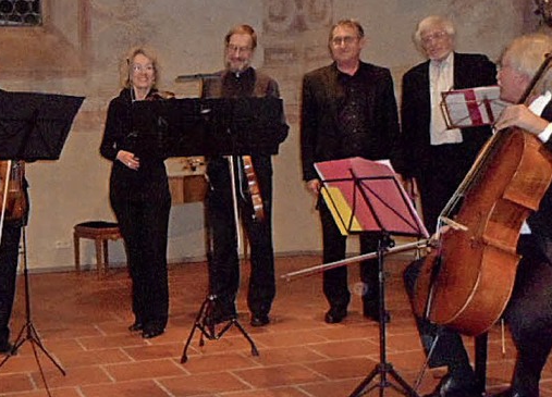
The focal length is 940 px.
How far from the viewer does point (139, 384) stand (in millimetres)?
4457

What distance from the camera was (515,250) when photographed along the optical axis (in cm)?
349

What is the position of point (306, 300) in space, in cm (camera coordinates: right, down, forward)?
(21, 72, 663)

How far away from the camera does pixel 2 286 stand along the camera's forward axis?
16.8ft

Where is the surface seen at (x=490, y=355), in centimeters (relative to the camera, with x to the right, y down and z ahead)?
(112, 82, 491)

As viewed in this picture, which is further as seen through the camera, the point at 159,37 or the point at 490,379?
the point at 159,37

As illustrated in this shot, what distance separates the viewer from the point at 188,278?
309 inches

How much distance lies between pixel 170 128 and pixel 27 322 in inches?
45.5

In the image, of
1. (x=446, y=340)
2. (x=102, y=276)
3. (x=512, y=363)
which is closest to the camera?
(x=446, y=340)

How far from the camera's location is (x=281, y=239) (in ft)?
29.8

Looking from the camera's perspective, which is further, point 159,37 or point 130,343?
point 159,37

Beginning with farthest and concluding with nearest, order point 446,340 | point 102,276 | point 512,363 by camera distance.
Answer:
point 102,276, point 512,363, point 446,340

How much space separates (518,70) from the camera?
11.9 feet

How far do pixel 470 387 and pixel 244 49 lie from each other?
2.41 meters

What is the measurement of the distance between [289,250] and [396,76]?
1.96 m

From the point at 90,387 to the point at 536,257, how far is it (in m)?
2.11

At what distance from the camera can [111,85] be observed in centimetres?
857

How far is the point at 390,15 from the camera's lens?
8515 millimetres

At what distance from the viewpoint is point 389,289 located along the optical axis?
23.0ft

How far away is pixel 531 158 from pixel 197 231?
5.81 metres

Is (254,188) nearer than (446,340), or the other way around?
(446,340)

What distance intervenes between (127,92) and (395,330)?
2096 mm

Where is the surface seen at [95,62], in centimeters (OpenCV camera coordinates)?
(-164, -123, 856)
